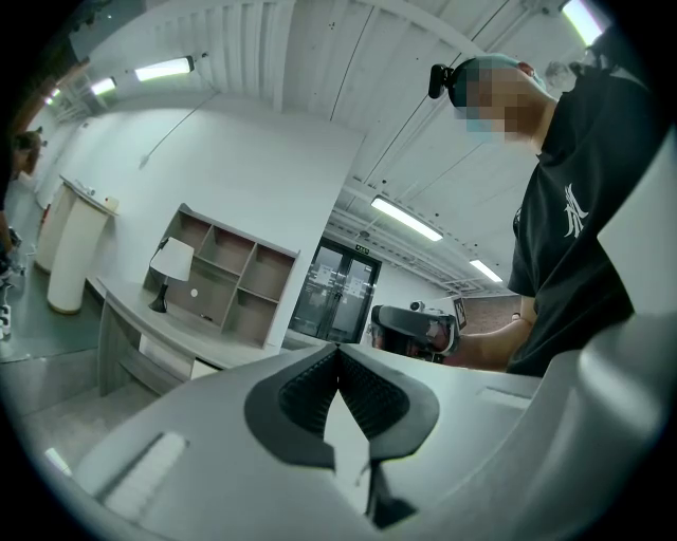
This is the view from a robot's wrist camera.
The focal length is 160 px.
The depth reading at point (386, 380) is 2.5 inches.
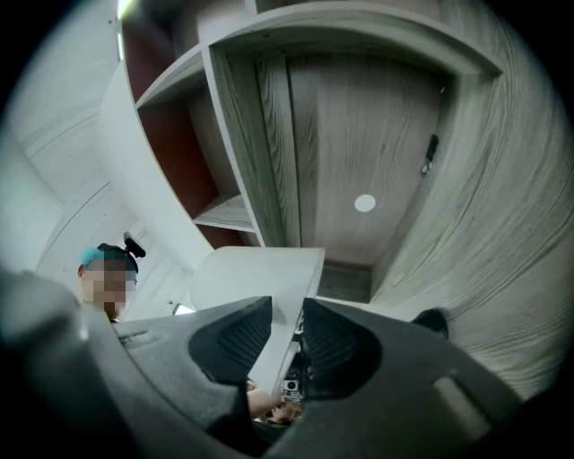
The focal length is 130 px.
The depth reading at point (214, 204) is 14.1 inches.
